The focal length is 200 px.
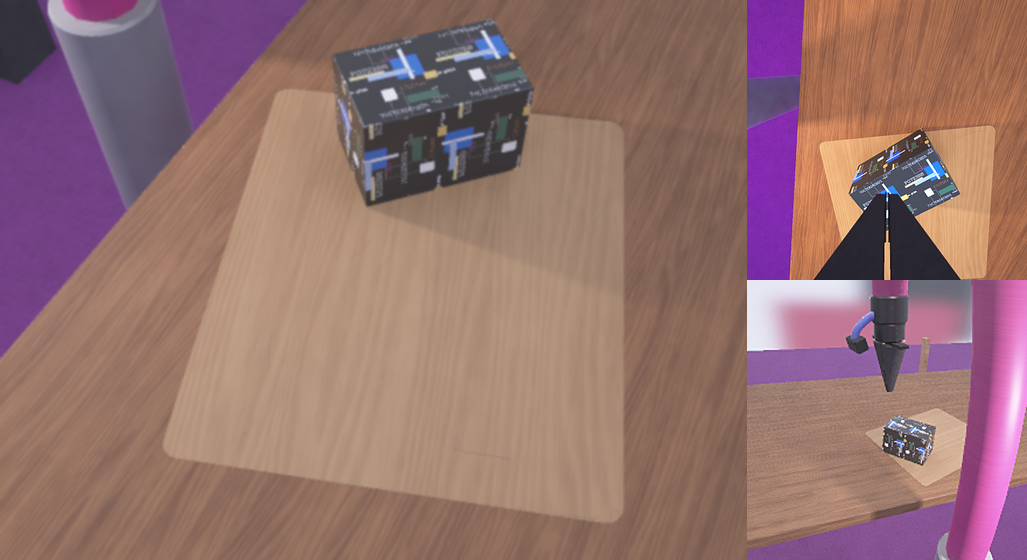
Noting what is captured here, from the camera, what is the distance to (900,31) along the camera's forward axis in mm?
258

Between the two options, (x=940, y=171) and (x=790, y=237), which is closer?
(x=940, y=171)

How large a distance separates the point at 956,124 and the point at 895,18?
16.3 centimetres

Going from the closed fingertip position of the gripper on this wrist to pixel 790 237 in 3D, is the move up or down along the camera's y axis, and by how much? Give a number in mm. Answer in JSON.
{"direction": "down", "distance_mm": 713}

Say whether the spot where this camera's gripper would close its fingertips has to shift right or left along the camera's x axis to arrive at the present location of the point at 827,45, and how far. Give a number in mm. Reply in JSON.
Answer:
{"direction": "left", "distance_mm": 78}

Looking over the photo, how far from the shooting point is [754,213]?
1482mm

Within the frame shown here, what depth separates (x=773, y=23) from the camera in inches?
42.00

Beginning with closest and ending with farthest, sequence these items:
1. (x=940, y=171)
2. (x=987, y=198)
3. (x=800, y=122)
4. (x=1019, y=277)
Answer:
(x=940, y=171)
(x=800, y=122)
(x=987, y=198)
(x=1019, y=277)

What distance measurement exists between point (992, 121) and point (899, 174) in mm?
162

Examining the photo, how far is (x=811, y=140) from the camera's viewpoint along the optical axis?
0.311 m

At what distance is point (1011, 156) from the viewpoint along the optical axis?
31.0cm

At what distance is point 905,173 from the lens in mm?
236

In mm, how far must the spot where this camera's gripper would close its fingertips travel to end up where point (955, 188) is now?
157

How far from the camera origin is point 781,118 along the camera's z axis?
123.8 cm

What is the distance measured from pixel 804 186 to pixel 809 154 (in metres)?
0.060

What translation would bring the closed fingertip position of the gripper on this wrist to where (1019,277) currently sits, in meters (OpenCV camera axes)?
(0.256, 0.234, 0.284)

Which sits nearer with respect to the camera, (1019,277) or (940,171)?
(940,171)

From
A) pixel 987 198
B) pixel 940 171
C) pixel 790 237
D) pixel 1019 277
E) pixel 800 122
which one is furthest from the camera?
pixel 790 237

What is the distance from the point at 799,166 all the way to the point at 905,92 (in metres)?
0.204

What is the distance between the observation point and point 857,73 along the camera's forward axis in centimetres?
27.7

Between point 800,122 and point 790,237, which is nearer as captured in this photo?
point 800,122

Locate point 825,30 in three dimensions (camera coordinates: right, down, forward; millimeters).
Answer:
(-79, -140, 260)

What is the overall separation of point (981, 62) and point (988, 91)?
4.1 centimetres

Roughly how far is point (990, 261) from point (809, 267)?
348mm

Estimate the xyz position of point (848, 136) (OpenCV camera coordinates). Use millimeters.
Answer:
(-59, -6, 307)

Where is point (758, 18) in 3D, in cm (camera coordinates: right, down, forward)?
(-67.3, -63.6, 106.0)

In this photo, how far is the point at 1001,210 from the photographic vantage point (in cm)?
34.3
